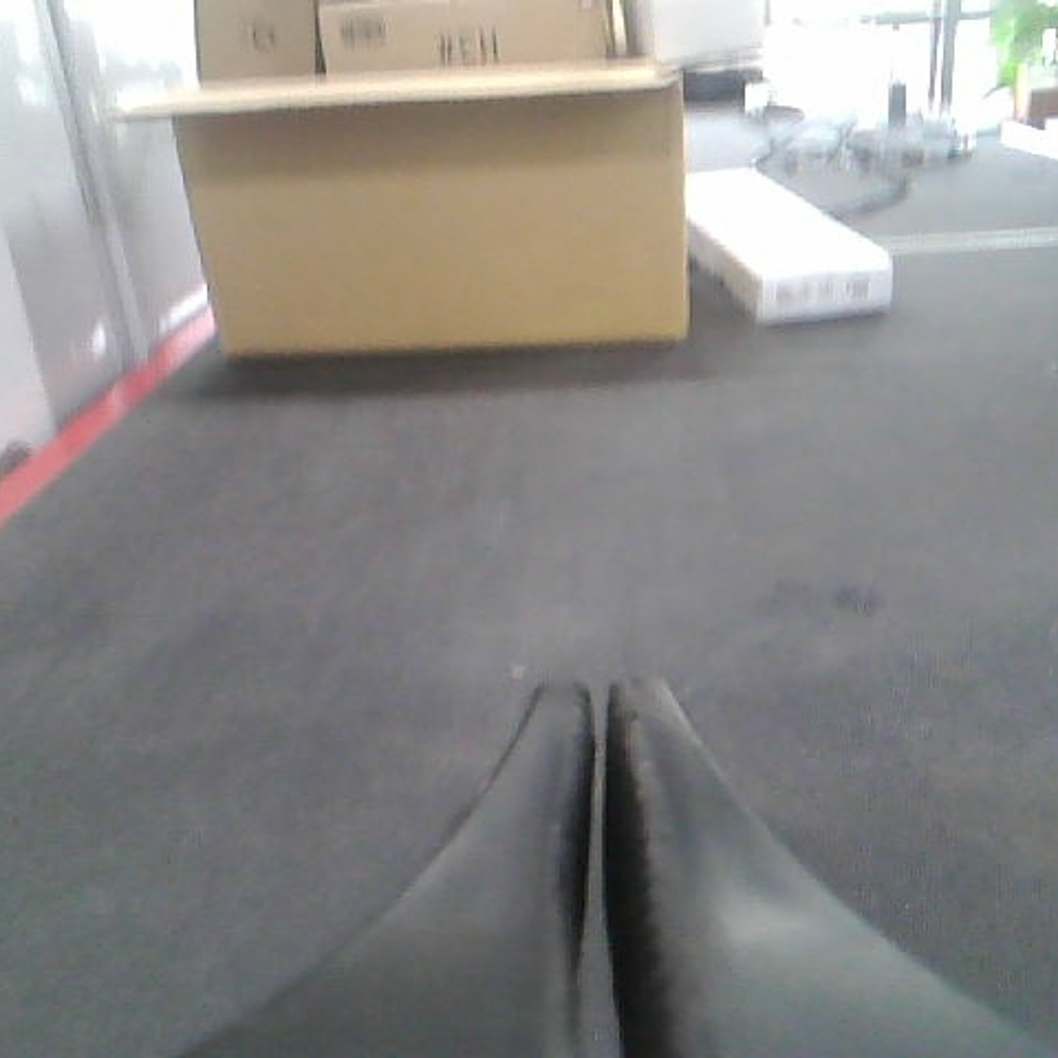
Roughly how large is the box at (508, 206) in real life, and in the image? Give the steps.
Real size ≈ 44.6 cm
Endpoints: (195, 221), (682, 199)
Size in the image = √((682 − 195)² + (221 − 199)²) = 487 px
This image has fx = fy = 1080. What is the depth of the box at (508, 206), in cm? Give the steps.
Depth = focal length × real size ÷ size in the image = 1080 × 44.6 ÷ 487 = 98.9 cm
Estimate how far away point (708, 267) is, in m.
1.28
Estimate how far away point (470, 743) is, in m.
0.50
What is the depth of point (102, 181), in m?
1.10
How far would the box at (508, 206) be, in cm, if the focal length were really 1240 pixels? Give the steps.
Depth = focal length × real size ÷ size in the image = 1240 × 44.6 ÷ 487 = 113.6 cm
